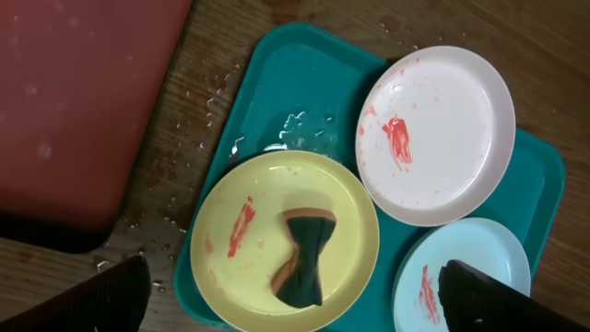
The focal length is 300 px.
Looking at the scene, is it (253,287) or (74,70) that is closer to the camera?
(74,70)

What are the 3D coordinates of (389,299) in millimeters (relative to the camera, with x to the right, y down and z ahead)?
(109, 154, 347)

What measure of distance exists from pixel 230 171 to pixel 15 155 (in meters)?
0.176

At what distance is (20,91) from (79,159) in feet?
0.225

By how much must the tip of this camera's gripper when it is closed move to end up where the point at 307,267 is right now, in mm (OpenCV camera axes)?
(12, 63, 192)

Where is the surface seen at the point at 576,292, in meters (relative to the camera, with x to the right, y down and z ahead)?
(0.392, 0.176, 0.415)

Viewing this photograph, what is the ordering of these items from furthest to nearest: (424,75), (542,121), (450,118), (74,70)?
(542,121)
(450,118)
(424,75)
(74,70)

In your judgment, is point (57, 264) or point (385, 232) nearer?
point (57, 264)

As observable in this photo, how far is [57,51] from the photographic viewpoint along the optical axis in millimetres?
248

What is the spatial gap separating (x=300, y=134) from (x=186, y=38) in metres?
0.138

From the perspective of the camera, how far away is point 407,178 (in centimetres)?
33.0

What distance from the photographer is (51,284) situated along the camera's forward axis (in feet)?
0.868

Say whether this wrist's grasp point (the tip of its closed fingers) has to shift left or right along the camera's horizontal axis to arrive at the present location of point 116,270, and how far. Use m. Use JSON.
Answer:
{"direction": "left", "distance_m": 0.047}

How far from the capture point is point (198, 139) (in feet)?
0.933

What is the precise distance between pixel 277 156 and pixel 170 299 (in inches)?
6.86

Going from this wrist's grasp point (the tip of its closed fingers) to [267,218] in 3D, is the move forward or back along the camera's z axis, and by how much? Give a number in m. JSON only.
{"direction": "forward", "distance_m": 0.207}

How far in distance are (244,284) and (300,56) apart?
235 mm

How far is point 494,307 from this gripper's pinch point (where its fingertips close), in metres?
0.054

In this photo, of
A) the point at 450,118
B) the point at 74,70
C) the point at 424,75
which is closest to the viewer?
the point at 74,70

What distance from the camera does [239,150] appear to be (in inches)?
11.46

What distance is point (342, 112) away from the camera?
312 mm

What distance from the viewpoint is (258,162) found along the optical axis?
287mm

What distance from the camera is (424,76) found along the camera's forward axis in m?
0.305

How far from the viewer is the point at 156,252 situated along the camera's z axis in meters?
0.283

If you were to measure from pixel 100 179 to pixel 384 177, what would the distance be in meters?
0.276

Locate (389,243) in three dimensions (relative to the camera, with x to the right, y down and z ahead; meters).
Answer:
(0.107, 0.087, 0.341)

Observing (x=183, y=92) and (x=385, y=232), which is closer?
(x=183, y=92)
